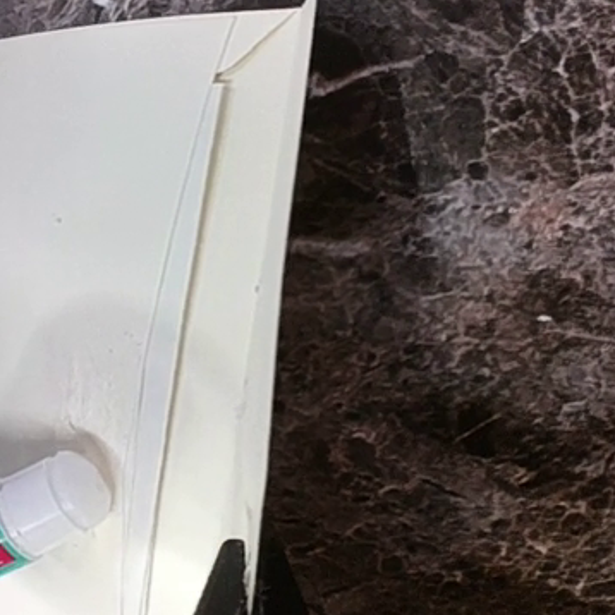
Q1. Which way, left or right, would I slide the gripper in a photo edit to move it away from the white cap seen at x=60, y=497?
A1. right

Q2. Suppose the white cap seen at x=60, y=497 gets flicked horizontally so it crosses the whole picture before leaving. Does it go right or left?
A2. right

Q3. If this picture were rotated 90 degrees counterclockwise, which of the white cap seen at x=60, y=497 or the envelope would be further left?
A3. the envelope

